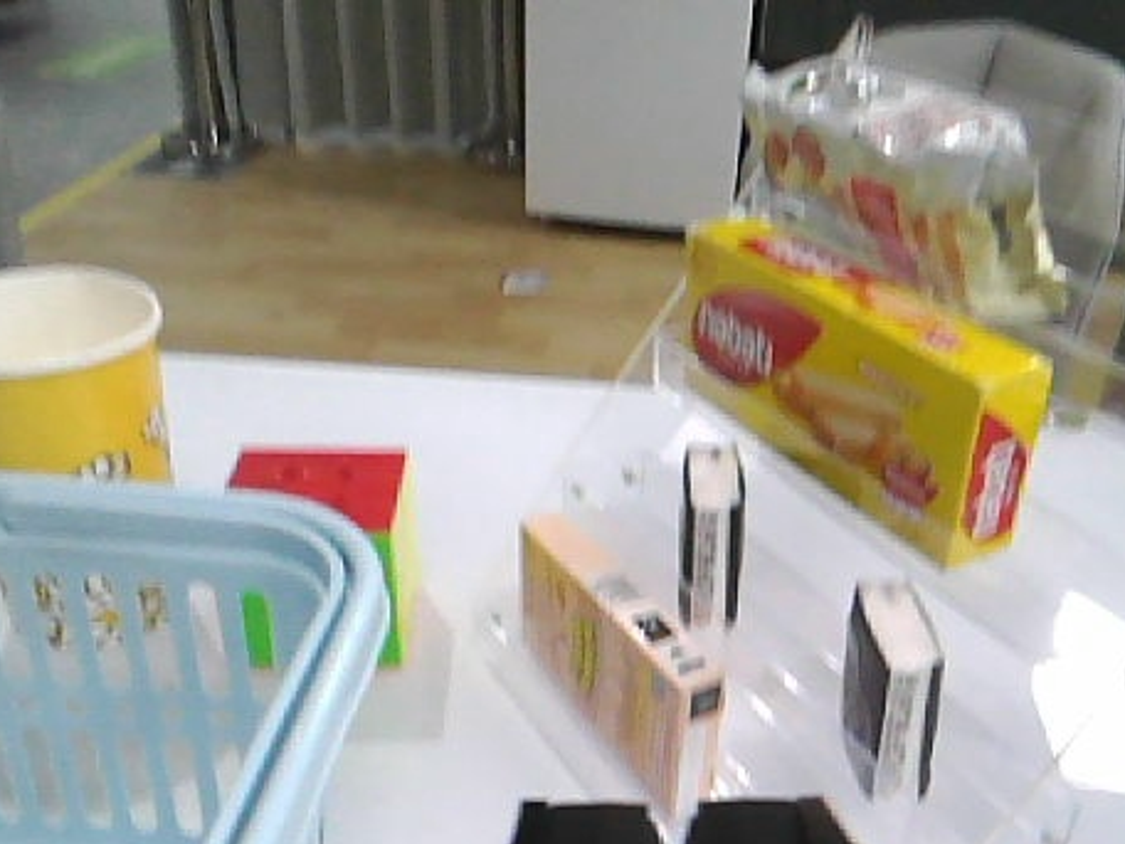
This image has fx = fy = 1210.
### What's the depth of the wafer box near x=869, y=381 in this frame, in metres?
0.497

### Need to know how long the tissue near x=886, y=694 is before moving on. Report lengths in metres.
0.086

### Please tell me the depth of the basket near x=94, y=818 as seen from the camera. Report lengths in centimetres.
51.0

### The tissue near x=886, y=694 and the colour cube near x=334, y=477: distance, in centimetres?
33.4

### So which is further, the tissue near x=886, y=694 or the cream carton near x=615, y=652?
cream carton

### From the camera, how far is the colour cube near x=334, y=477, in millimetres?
642

